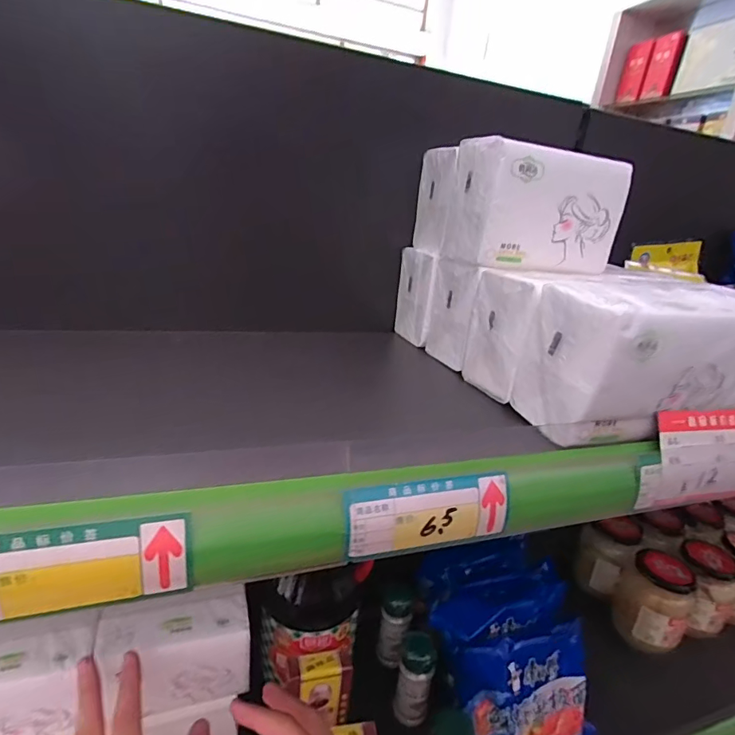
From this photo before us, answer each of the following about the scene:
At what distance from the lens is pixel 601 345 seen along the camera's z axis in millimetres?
242

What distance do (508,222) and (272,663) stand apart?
1.550 ft

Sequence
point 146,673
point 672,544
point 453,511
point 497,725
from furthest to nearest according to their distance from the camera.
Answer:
point 672,544 > point 497,725 > point 146,673 > point 453,511

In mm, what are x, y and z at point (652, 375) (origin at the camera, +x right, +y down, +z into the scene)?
(161, 4, 257)

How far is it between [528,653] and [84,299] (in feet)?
1.982

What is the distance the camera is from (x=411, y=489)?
22.2 cm

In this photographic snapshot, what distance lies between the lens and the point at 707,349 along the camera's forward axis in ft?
0.872

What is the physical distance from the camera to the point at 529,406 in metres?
0.296

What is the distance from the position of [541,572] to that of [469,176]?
0.480m

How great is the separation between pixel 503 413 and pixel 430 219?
0.195 m

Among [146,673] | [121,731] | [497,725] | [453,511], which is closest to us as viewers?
[453,511]

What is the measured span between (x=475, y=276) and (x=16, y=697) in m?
0.467

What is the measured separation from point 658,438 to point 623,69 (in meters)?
2.725

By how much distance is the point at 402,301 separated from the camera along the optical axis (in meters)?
0.455

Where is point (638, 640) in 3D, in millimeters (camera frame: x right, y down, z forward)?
(347, 350, 584)

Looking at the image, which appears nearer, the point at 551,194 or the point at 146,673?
the point at 551,194

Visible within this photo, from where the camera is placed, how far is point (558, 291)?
0.881 feet

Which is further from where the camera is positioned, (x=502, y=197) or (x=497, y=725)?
(x=497, y=725)

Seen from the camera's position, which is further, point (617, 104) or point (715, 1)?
point (617, 104)

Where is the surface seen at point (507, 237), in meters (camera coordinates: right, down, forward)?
(0.103, -0.096, 0.335)

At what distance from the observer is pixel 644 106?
2.269m

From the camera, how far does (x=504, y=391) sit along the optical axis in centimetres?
31.8

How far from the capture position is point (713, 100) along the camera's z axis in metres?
1.896
